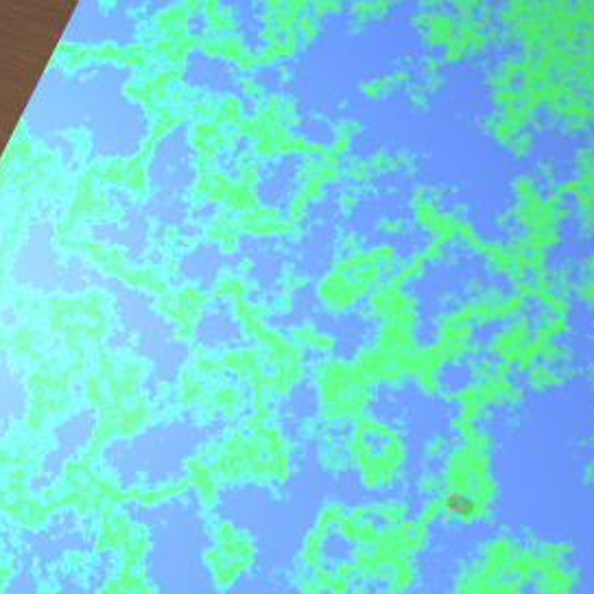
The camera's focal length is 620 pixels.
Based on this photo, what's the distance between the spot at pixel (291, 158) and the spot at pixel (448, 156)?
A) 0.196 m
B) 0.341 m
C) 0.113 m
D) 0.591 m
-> C)
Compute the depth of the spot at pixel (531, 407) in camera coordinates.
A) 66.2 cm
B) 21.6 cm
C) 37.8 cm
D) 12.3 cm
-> C)
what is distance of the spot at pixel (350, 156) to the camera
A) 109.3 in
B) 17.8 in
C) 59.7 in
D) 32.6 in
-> B)
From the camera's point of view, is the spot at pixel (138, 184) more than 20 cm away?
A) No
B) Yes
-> B)
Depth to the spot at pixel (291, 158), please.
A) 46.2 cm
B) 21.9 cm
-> A)
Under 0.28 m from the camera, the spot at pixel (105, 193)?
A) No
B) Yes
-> A)
